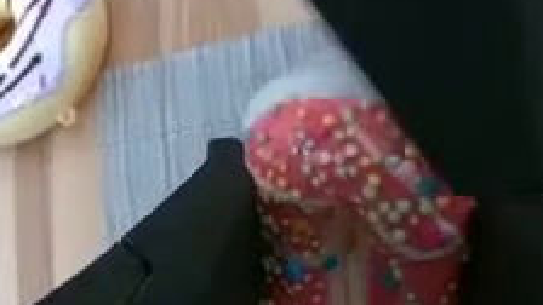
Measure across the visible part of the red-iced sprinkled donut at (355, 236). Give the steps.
Real size ≈ 2.2 cm
Edge pixels: (267, 280), (458, 273)
Apparent size = √((458 - 267)² + (280 - 273)²) = 191 px
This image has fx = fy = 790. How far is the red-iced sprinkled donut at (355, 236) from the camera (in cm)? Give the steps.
Distance from the camera = focal length × real size / apparent size = 790 × 2.2 / 191 = 9.1 cm
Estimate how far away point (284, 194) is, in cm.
8.8
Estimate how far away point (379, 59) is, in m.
0.074
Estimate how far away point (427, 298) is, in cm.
8.7
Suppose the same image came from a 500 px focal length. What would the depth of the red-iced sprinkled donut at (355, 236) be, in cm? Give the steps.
Distance from the camera = focal length × real size / apparent size = 500 × 2.2 / 191 = 5.8 cm
